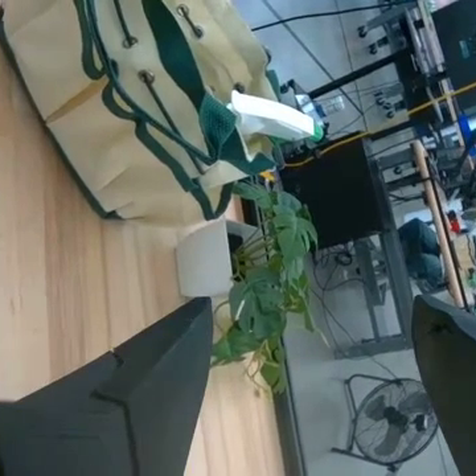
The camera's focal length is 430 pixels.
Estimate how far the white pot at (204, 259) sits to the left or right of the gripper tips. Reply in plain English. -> That's 2.9 in to the left.
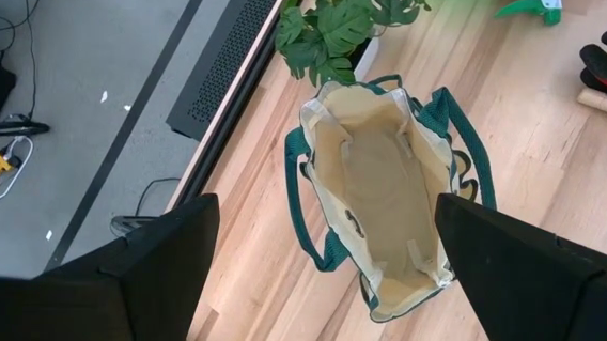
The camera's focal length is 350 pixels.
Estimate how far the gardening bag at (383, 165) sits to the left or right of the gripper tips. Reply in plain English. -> That's 3.6 in to the right.
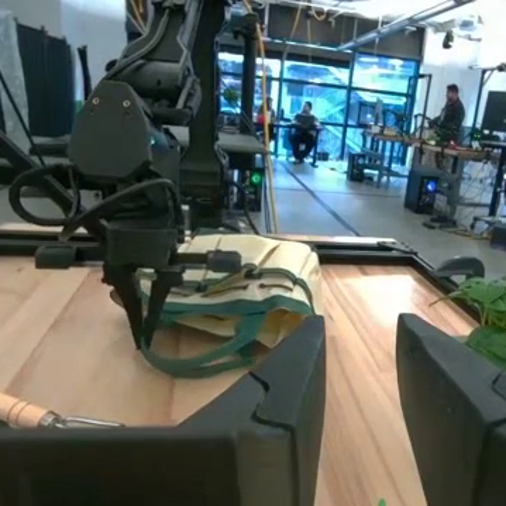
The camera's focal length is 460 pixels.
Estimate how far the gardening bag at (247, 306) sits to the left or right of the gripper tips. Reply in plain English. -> That's 3.0 in to the left.
